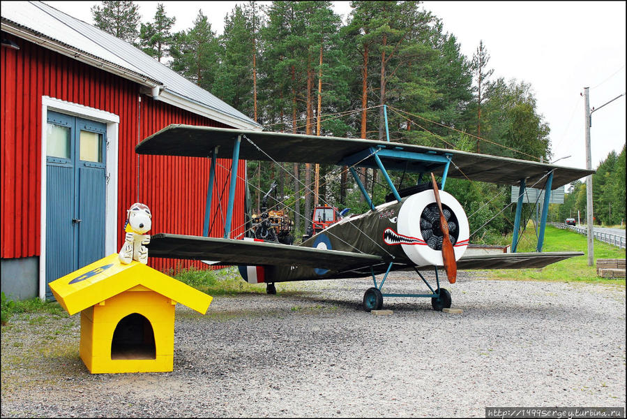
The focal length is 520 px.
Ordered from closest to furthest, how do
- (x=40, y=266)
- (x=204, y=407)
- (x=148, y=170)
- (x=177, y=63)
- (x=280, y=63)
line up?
(x=204, y=407) < (x=40, y=266) < (x=148, y=170) < (x=280, y=63) < (x=177, y=63)

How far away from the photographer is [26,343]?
18.4 feet

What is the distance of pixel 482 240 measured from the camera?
1056 inches

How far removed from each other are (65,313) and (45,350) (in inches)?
92.1

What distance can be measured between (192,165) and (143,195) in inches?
87.6

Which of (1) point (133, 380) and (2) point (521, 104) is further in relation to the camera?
(2) point (521, 104)

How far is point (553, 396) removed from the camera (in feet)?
13.5

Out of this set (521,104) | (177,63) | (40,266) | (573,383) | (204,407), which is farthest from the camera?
(521,104)

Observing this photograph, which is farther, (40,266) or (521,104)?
(521,104)

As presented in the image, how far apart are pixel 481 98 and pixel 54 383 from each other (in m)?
43.4

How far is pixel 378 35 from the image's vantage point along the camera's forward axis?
30266 millimetres

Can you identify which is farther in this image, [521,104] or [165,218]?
[521,104]

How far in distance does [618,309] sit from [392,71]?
2524 centimetres

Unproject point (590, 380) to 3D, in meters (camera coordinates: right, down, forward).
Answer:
(2.53, 1.56, 4.71)

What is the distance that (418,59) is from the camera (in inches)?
1275

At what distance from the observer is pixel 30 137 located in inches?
309

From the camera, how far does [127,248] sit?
16.4ft

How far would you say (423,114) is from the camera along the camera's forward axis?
106 ft

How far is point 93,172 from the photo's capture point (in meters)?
9.47

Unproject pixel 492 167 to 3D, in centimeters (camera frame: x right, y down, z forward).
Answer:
(348, -82, 1002)

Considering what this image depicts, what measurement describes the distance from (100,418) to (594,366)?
15.3ft

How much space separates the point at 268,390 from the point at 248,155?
570 centimetres

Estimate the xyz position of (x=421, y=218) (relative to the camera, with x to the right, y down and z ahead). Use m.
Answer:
(1.73, 0.14, 8.24)
